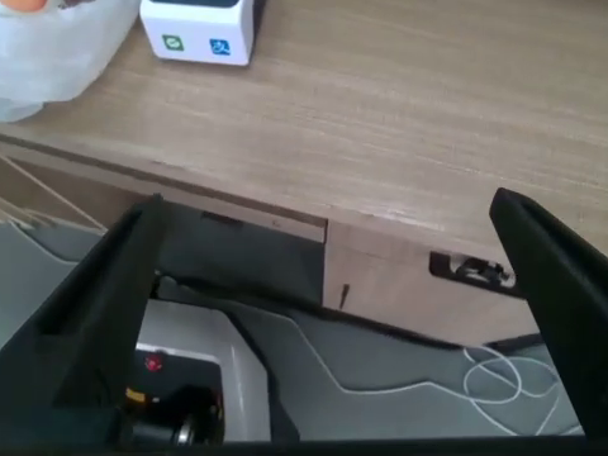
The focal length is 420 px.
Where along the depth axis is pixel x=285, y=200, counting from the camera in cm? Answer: ~37.8 centimetres
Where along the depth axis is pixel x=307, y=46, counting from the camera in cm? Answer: ~41.7 centimetres
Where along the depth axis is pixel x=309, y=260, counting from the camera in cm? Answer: ~106.0 centimetres
